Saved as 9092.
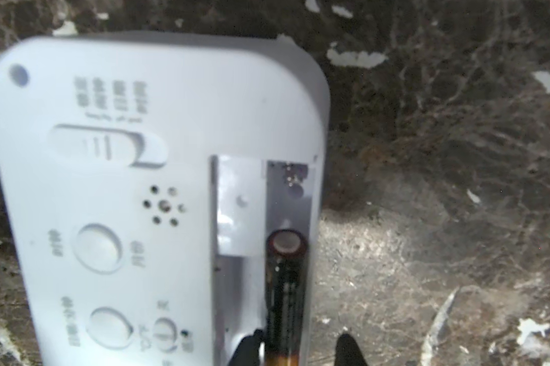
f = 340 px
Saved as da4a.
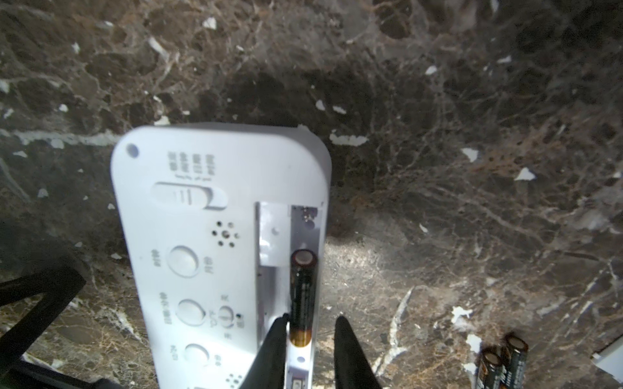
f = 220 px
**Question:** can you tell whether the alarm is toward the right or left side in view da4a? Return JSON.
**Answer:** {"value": "left"}

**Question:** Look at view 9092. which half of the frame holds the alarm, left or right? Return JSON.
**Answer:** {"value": "left"}

